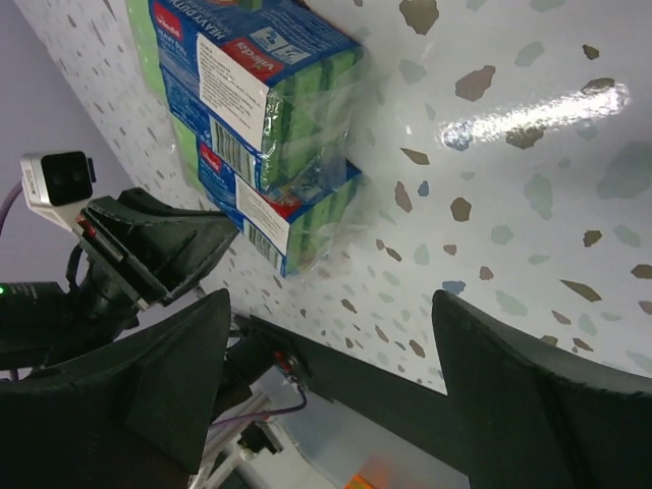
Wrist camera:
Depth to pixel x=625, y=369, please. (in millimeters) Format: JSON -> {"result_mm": 199}
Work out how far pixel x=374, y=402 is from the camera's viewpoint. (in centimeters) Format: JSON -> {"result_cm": 47}
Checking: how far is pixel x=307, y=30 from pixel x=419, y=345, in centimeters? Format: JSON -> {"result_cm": 24}
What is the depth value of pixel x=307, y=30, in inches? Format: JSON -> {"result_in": 8}
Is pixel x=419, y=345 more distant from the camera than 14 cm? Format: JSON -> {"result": true}
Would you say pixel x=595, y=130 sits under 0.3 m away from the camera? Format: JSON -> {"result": true}
